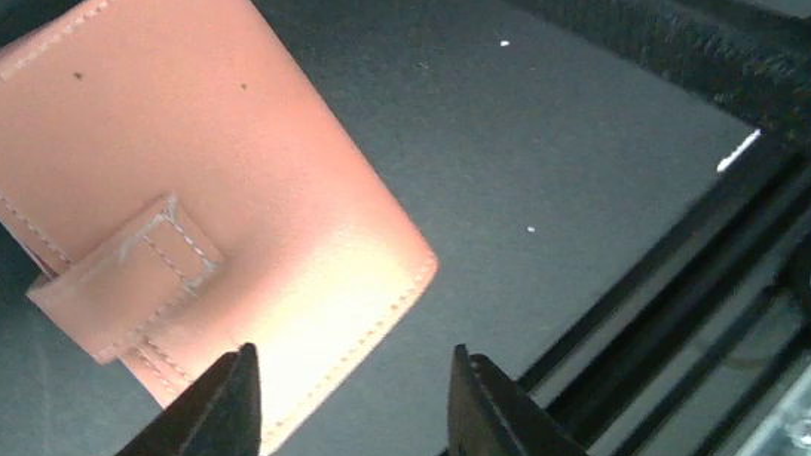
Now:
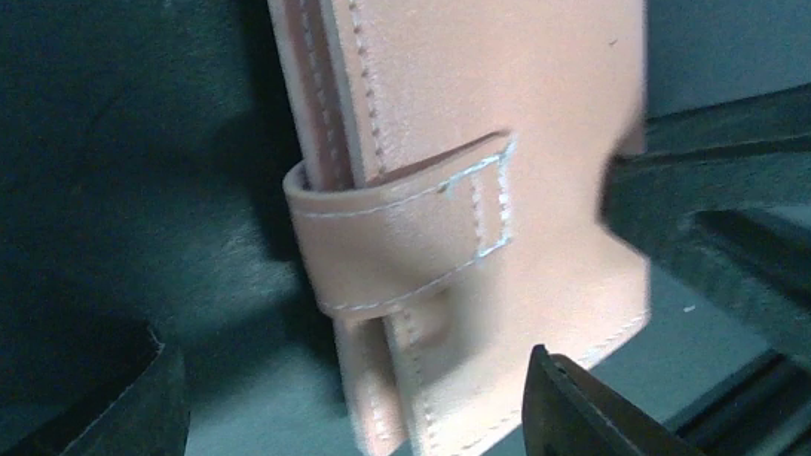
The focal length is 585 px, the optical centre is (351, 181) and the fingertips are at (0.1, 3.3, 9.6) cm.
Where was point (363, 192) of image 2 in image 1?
[58, 280]
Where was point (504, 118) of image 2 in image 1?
[158, 183]
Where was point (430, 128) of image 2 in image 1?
[92, 225]
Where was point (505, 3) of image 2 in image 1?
[110, 117]
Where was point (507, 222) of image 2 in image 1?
[205, 254]
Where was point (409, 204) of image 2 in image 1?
[92, 277]
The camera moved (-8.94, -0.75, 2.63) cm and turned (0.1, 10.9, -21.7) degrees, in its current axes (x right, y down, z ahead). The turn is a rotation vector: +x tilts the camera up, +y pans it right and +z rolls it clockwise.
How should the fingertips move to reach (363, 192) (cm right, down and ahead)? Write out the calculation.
Match in image 1: (58, 280)
Lens distortion: small
Without the rotation = (58, 280) rotated by (-0.1, -10.9, 21.7) degrees = (-115, 141)
Parallax in x = -115 - 363 = -478 px
Pixels from centre = -115 - 351 = -466 px
Depth = (focal length * move right - pixels from centre * move ahead) / parallax = (585 * (-8.94) - (-466) * 2.63) / (-478) = (-5229.9 - (-1225.58)) / (-478) = -4004.32 / (-478) = 8.4 cm
Right of the camera = (x - centre x) * depth / focal length = (363 - 351) * 8.4 / 585 = 0.2 cm
Down from the camera = (y - centre y) * depth / focal length = (192 - 181) * 8.4 / 585 = 0.2 cm
From the fingertips = (right, down, depth) - fingertips = (0.2, 0.2, 8.4) - (0.1, 3.3, 9.6) = (0.1, -3.1, -1.2) cm
Between the fingers? no
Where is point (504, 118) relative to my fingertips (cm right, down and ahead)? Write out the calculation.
Match in image 1: (158, 183)
Lens distortion: small
Without the rotation = (158, 183) rotated by (-0.1, -10.9, 21.7) degrees = (42, 85)
Parallax in x = 42 - 504 = -462 px
Pixels from centre = 42 - 351 = -309 px
Depth = (focal length * move right - pixels from centre * move ahead) / parallax = (585 * (-8.94) - (-309) * 2.63) / (-462) = (-5229.9 - (-812.67)) / (-462) = -4417.23 / (-462) = 9.6 cm
Right of the camera = (x - centre x) * depth / focal length = (504 - 351) * 9.6 / 585 = 2.5 cm
Down from the camera = (y - centre y) * depth / focal length = (118 - 181) * 9.6 / 585 = -1.0 cm
From the fingertips = (right, down, depth) - fingertips = (2.5, -1.0, 9.6) - (0.1, 3.3, 9.6) = (2.4, -4.3, 0.0) cm
Between the fingers? no
